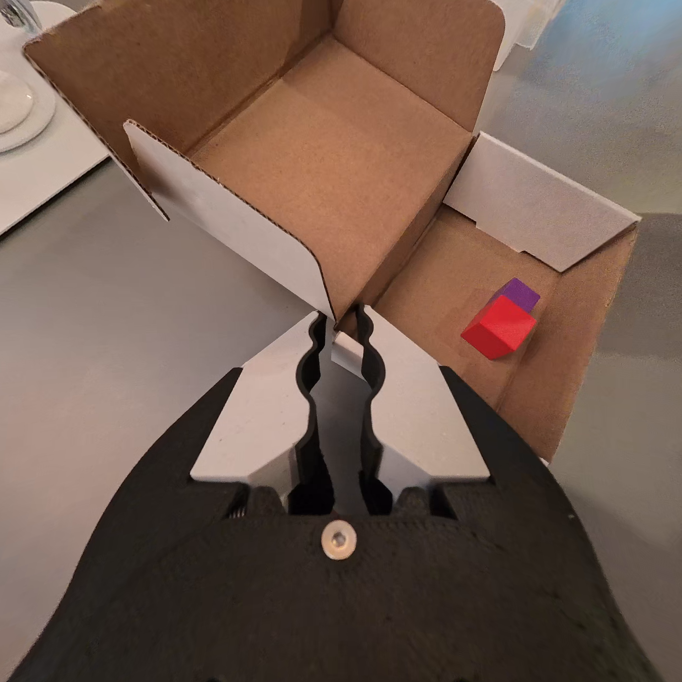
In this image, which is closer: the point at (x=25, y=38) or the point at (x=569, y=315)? point at (x=569, y=315)
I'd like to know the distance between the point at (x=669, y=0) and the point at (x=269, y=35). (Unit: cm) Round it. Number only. 56
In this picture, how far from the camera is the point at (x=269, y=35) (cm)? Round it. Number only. 13
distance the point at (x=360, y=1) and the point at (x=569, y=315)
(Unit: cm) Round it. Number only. 20
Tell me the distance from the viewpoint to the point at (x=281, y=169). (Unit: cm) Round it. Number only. 14
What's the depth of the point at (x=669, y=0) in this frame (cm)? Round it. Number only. 35
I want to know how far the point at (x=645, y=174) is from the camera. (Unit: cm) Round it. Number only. 26
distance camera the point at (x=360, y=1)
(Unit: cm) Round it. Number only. 15
